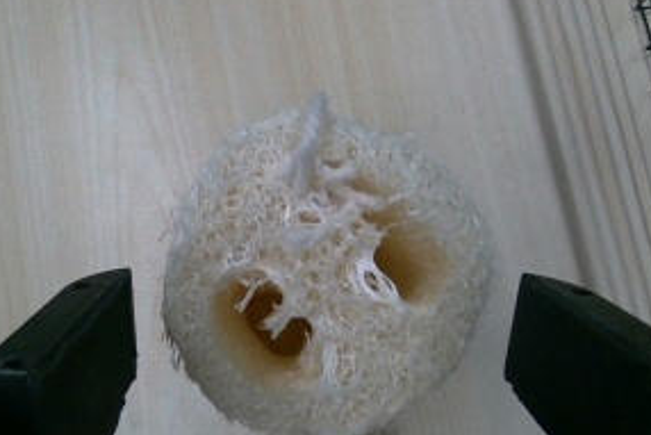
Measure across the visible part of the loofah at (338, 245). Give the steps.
True size ≈ 6.0 cm
Opposite edges: (247, 424), (394, 137)
Apparent size = √((394 - 247)² + (424 - 137)²) = 322 px
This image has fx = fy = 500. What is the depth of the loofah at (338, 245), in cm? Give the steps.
Distance from the camera = focal length · true size / apparent size = 500 · 6.0 / 322 = 9.3 cm
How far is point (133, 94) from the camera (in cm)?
18.2
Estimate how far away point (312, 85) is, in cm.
17.5
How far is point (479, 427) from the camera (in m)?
0.160
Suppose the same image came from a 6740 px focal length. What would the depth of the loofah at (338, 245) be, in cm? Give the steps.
Distance from the camera = focal length · true size / apparent size = 6740 · 6.0 / 322 = 125.6 cm
